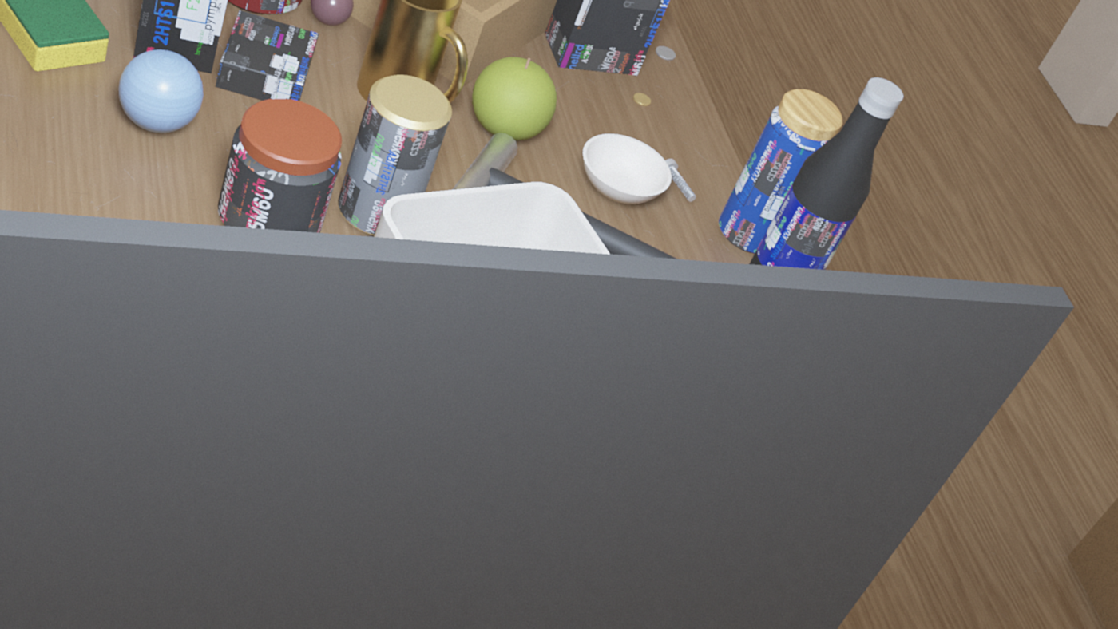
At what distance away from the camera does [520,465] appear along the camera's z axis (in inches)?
44.16

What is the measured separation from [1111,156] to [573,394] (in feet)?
9.71

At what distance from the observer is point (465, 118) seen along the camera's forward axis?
1484 millimetres

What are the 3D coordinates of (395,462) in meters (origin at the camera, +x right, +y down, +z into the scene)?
(-0.109, 0.099, 1.087)

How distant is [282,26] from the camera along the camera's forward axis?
56.93 inches

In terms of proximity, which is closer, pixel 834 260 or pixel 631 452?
pixel 631 452

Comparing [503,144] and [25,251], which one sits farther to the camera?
[503,144]

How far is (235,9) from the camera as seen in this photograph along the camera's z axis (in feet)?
4.90

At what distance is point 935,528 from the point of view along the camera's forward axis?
2.66 meters

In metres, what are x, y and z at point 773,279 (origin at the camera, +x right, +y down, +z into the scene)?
(0.138, -0.022, 1.052)

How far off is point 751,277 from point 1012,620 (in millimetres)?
1711

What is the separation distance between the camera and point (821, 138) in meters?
1.38

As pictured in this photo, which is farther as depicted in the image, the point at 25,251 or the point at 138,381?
the point at 138,381

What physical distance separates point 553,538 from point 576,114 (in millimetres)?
498

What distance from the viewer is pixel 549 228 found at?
1.35 m

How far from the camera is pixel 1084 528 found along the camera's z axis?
278.0 centimetres

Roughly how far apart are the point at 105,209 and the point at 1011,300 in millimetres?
679
